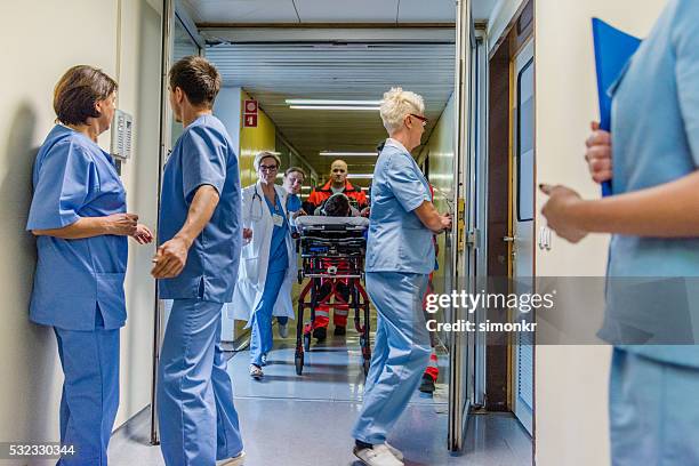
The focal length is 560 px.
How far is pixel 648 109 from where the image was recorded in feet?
1.78

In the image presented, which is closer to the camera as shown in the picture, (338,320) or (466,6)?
(466,6)

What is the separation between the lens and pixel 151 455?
2.21 m

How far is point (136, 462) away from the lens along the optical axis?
215 cm

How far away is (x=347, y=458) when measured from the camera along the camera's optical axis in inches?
88.3

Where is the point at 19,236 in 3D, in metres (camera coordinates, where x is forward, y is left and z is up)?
(1.69, 0.99, -0.01)

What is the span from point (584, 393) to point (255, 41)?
2977mm

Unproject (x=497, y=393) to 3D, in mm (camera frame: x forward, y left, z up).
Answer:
(2979, -787, -854)

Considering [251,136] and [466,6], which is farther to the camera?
[251,136]

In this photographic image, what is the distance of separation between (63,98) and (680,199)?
5.74 ft

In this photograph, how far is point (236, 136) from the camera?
4.84 m

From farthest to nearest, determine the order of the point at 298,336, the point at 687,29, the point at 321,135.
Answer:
the point at 321,135 > the point at 298,336 > the point at 687,29

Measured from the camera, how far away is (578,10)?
4.03 ft

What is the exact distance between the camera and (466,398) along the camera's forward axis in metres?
2.63

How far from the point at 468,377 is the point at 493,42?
172cm

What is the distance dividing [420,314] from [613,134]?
1598mm

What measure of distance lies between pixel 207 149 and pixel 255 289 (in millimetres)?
2358

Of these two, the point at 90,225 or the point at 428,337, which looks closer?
the point at 90,225

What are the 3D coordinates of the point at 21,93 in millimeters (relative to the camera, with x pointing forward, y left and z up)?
(1681, 986, 420)

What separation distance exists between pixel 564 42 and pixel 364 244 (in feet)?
8.54

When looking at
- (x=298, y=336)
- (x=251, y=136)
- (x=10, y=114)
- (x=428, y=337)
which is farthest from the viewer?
(x=251, y=136)

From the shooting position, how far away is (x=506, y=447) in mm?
2420

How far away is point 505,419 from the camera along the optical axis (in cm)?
282
